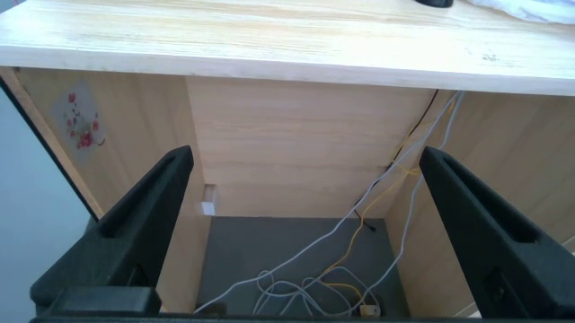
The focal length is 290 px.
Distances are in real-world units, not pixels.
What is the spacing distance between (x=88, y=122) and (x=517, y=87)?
0.478m

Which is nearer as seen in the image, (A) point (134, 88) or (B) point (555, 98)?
(A) point (134, 88)

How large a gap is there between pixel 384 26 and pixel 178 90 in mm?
509

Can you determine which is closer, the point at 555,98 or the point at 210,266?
the point at 555,98

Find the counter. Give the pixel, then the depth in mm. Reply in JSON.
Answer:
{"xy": [269, 45], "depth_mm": 287}

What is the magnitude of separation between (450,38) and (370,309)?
948 millimetres

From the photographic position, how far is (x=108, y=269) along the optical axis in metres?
0.071

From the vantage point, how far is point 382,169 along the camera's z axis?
1021mm

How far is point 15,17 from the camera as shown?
285 millimetres

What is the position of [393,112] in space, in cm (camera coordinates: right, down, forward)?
(30.6, -15.5, 84.8)

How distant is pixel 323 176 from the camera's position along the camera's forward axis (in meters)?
1.035

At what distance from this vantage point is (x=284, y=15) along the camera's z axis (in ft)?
1.105

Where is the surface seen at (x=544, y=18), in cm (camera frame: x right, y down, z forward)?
(34.3, -19.7, 39.1)

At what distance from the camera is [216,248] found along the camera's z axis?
1.097 m

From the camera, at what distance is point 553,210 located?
0.551m

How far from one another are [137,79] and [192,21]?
8.69 inches

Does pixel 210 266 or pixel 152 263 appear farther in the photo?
pixel 210 266

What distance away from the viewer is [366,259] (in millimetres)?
1119
